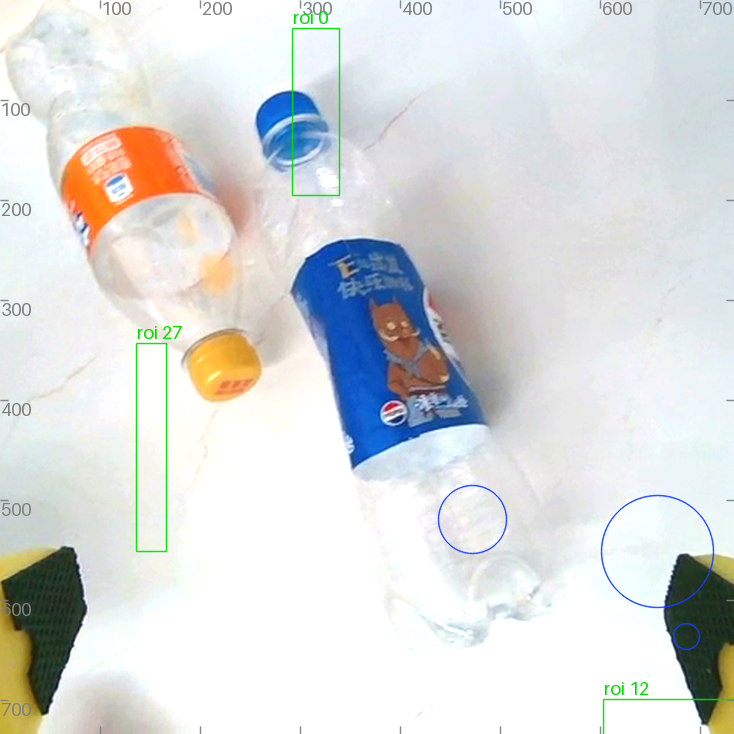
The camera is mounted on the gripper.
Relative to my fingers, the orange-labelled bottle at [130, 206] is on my left.
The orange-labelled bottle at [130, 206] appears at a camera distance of 26.2 cm.
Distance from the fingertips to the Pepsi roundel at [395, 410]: 9.9 cm.
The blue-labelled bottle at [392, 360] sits 19.7 cm from the camera.
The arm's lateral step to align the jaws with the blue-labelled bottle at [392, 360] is 0.6 cm right.
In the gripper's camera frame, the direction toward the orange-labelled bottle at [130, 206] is up.
